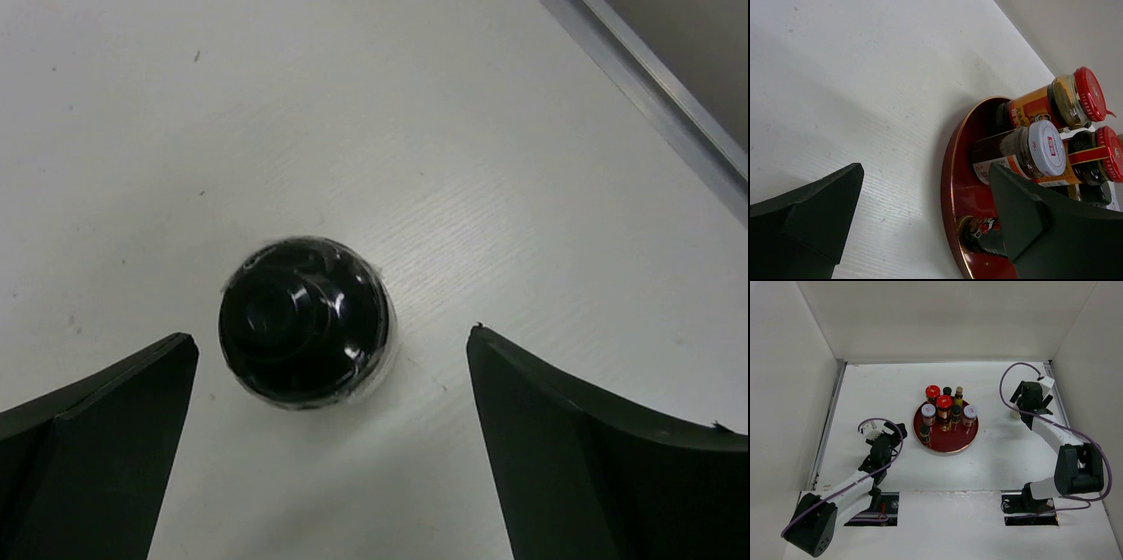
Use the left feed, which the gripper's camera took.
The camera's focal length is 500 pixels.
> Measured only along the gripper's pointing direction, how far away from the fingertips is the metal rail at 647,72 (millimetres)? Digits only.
194
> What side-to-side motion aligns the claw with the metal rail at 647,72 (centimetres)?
right by 18.2
